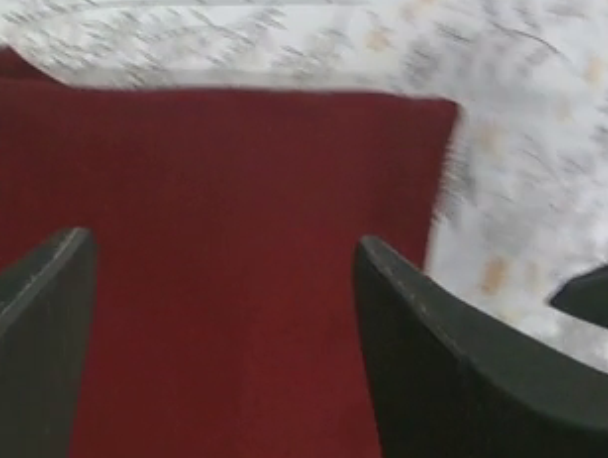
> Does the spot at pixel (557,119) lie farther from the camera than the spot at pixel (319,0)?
Yep
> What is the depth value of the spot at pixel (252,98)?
Approx. 28.2 centimetres
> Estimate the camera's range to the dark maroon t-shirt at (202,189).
Approx. 27.5 centimetres
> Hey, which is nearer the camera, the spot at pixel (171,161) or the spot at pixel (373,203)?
The spot at pixel (171,161)
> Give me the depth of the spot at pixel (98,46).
Approx. 24.8 centimetres
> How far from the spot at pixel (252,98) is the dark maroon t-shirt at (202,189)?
Approx. 3.9 centimetres
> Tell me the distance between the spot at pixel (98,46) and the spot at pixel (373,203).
Approx. 14.1 centimetres
